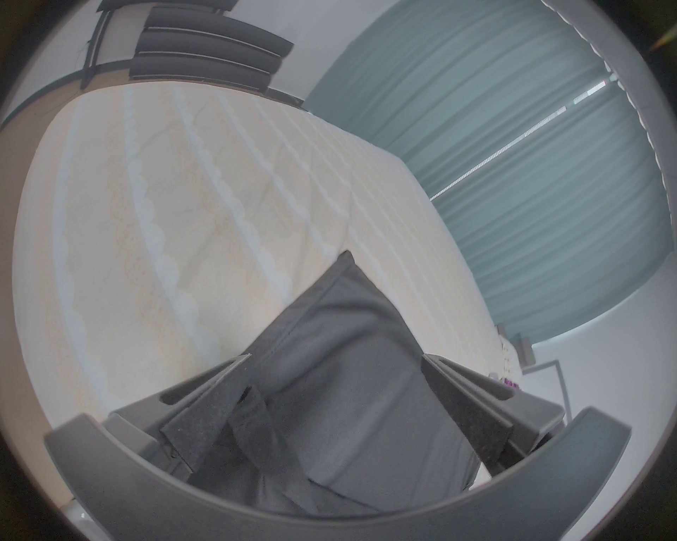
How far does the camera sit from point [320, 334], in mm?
159 millimeters
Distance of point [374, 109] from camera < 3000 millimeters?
yes
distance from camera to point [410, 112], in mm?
1121 millimeters
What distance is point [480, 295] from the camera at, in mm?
1018 millimeters
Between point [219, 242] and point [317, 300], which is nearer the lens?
point [219, 242]
